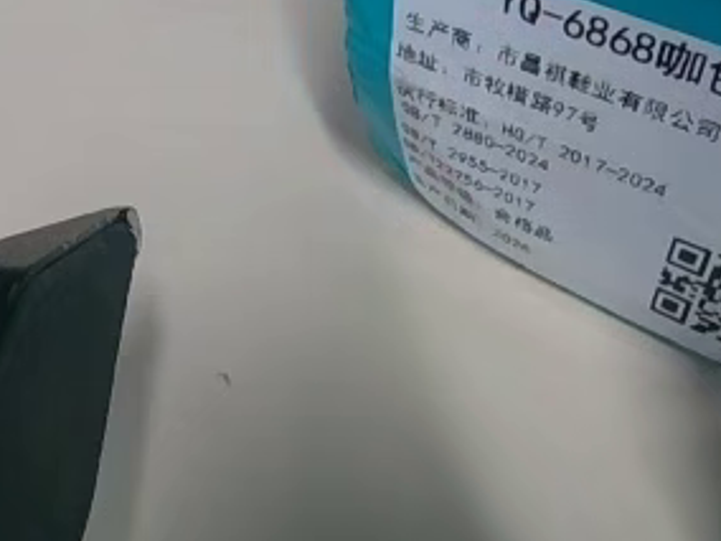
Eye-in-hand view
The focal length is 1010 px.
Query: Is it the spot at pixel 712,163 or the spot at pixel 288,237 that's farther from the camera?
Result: the spot at pixel 288,237
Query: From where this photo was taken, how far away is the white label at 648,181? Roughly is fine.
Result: 5 in
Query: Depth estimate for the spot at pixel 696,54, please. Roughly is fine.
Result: 4 in
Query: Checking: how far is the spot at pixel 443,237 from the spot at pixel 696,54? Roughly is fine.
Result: 2 in
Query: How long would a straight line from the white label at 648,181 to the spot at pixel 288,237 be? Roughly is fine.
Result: 2 in
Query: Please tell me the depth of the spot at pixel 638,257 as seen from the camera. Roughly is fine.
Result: 5 in
